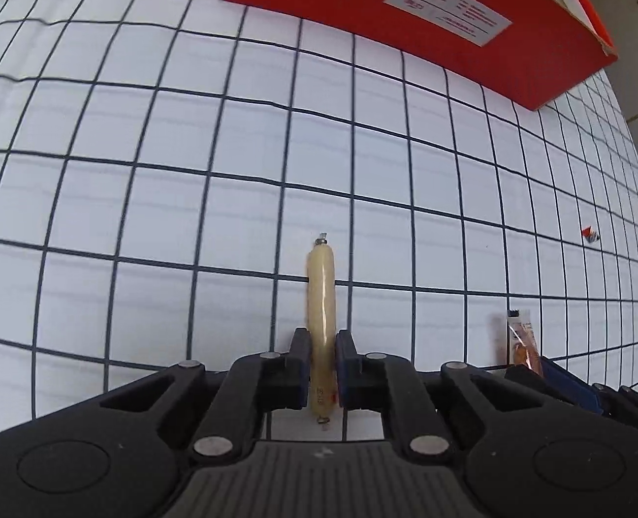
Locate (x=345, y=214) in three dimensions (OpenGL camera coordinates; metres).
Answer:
(0.013, 0.023, -0.188)

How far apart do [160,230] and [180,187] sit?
0.023m

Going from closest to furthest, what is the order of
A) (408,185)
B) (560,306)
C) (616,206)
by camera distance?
(408,185)
(560,306)
(616,206)

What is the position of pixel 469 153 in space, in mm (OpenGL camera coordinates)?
(102, 71, -228)

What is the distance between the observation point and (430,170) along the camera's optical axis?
0.698ft

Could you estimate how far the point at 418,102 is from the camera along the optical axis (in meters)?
0.222

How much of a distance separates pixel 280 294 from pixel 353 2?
0.186 m

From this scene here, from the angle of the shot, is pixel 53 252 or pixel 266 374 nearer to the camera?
pixel 266 374

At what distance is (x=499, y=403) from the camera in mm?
79

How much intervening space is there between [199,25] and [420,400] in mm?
220

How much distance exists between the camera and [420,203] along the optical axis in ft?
0.672

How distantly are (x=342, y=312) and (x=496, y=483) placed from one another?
0.133m

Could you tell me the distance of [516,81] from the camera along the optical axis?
246mm

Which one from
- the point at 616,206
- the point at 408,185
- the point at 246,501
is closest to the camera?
the point at 246,501

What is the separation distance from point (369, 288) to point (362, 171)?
63 millimetres

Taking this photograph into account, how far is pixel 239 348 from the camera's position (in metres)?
0.158

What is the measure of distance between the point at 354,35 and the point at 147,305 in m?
0.210

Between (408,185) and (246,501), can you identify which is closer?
(246,501)

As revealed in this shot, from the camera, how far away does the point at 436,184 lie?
21.2 cm

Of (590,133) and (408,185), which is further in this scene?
(590,133)

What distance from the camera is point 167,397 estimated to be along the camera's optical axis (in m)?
0.075

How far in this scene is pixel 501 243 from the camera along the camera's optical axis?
0.223 meters

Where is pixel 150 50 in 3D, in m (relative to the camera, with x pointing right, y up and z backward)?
(-0.095, 0.116, -0.167)
